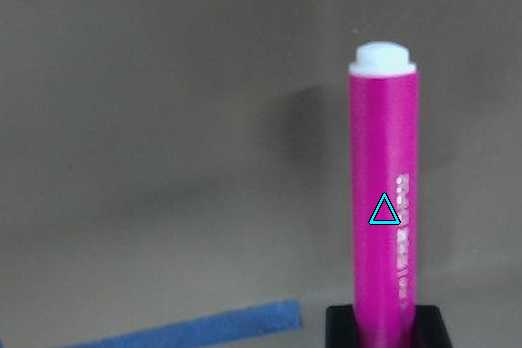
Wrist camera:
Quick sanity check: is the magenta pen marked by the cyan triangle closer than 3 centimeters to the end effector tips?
no
